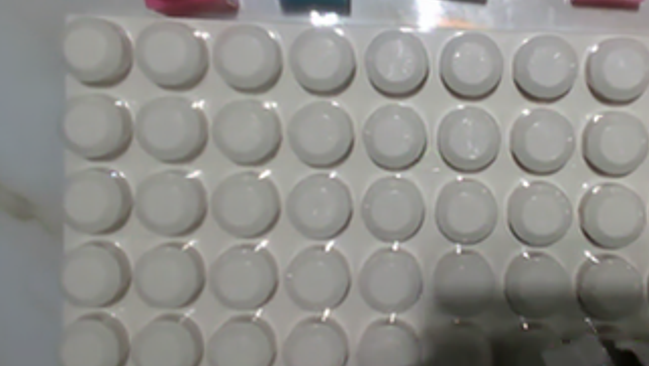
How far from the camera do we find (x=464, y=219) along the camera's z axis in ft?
1.265

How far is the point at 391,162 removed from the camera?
0.387 metres

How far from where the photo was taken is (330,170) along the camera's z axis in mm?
402

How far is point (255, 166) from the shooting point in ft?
1.323

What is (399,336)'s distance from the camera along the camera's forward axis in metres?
0.395

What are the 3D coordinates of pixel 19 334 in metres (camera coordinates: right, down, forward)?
(-0.138, 0.069, 0.446)

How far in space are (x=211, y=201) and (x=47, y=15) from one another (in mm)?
121

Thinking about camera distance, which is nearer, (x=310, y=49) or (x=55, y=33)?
(x=310, y=49)

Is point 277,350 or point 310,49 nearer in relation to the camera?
point 310,49

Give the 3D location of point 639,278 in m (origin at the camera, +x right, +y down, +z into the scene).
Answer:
(0.137, 0.042, 0.386)

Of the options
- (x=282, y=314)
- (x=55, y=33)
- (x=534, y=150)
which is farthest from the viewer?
(x=55, y=33)

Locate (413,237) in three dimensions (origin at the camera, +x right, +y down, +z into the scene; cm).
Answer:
(3.9, 2.4, 40.0)

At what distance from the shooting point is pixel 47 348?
0.445 metres

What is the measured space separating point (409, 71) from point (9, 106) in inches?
7.39

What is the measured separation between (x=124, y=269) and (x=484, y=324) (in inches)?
6.14

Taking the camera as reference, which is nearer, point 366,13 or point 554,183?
point 554,183

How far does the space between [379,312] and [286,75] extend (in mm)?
109

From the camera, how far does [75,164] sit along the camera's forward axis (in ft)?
1.358

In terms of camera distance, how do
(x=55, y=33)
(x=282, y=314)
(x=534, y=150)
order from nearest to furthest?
(x=534, y=150)
(x=282, y=314)
(x=55, y=33)

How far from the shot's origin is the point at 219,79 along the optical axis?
0.401 m

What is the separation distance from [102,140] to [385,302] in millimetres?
136

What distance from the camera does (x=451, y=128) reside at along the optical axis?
15.00 inches

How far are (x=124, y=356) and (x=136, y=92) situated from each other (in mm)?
114
